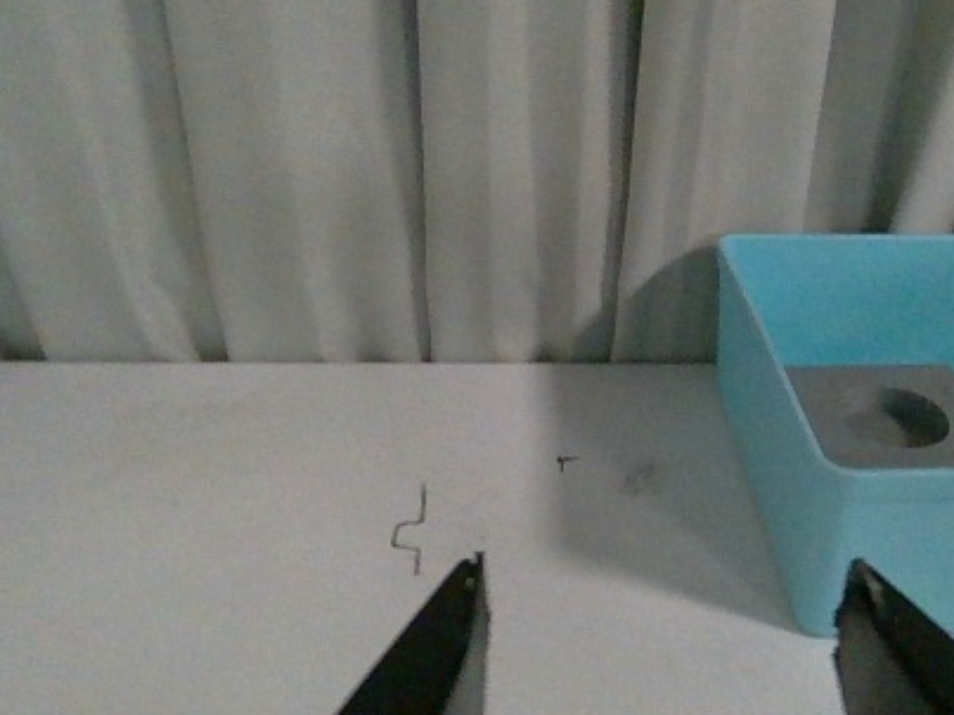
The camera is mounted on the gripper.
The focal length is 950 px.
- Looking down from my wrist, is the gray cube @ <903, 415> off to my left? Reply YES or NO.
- NO
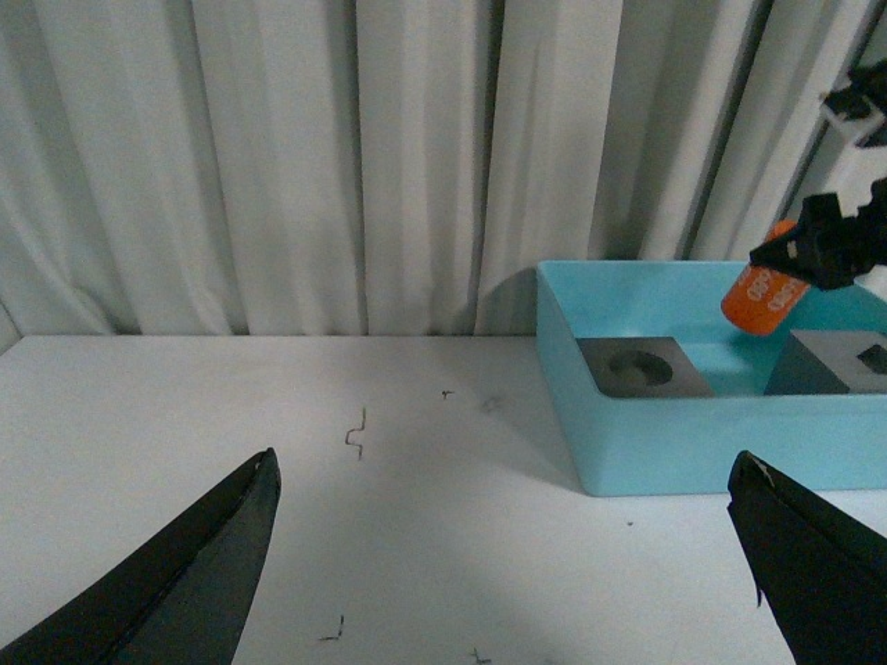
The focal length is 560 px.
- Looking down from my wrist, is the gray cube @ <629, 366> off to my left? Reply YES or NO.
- NO
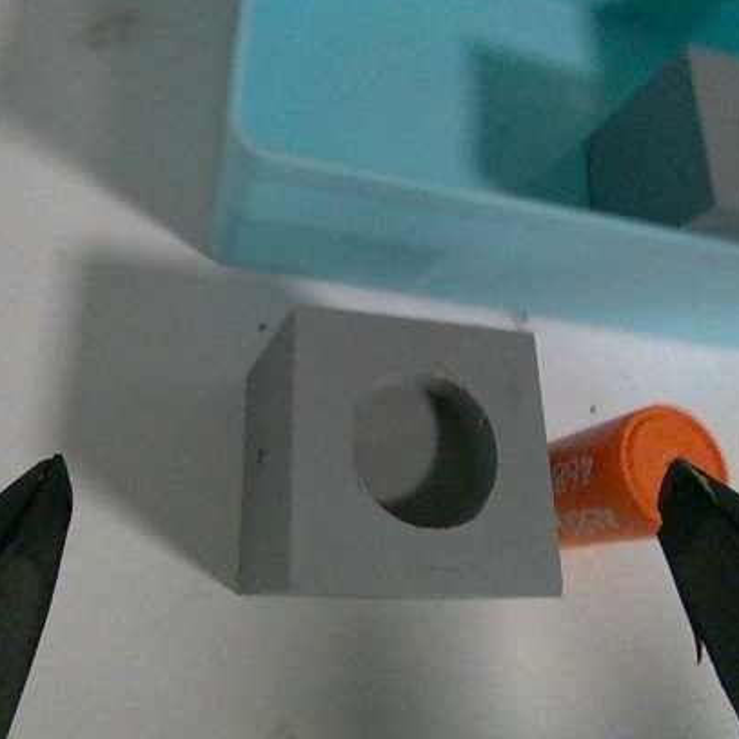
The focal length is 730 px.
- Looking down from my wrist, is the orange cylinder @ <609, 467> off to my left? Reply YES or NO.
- NO
